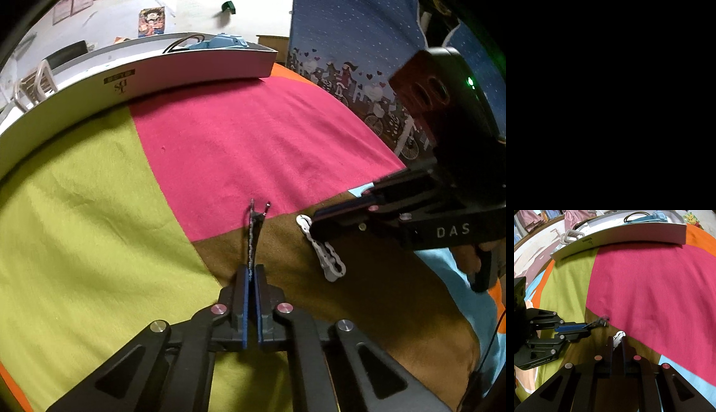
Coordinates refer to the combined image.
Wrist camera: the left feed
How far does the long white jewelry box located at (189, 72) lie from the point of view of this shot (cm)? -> Around 12.0 centimeters
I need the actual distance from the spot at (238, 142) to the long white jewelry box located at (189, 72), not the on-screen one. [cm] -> Around 7.7 centimeters
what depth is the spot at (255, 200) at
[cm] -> Around 13.5 centimeters
